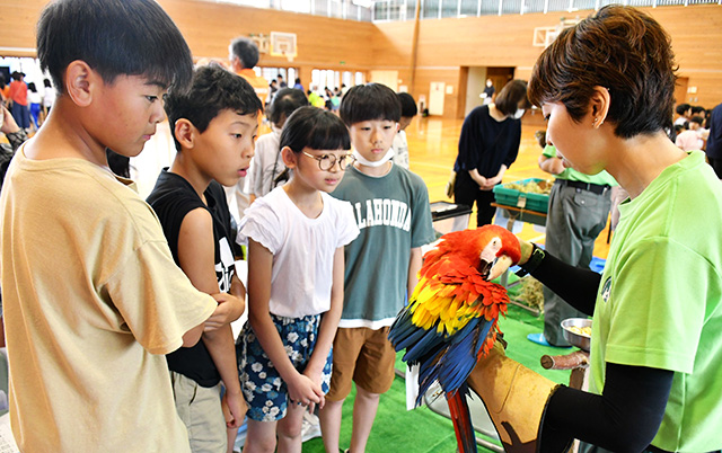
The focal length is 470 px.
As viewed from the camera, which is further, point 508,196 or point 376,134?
point 508,196

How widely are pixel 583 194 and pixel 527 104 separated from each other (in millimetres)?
1290

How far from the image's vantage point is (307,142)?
63.2 inches

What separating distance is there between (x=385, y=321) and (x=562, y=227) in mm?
1883

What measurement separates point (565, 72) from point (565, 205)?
2.45 meters

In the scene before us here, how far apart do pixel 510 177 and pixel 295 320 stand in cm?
842

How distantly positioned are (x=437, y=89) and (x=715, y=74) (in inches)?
402

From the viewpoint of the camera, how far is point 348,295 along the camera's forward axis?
1831 millimetres

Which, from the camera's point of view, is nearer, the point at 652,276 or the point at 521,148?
the point at 652,276

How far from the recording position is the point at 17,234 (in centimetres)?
78

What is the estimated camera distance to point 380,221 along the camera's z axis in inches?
72.0

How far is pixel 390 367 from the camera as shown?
1914 millimetres

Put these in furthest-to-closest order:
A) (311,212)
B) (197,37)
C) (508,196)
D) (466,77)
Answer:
(466,77), (197,37), (508,196), (311,212)

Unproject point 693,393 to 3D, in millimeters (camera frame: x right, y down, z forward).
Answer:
(612, 309, 862)

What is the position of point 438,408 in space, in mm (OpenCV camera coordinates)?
(411, 968, 2486)

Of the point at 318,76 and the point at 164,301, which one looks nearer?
the point at 164,301

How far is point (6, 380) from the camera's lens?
155cm

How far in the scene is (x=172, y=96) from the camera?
1.31 meters

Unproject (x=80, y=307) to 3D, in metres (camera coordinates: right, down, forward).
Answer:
(-0.49, 0.14, 0.82)

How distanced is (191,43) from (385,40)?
946 centimetres

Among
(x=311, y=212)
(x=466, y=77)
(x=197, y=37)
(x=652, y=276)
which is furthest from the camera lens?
(x=466, y=77)

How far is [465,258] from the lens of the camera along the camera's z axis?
1.14 m

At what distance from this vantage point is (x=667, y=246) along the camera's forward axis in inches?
29.5
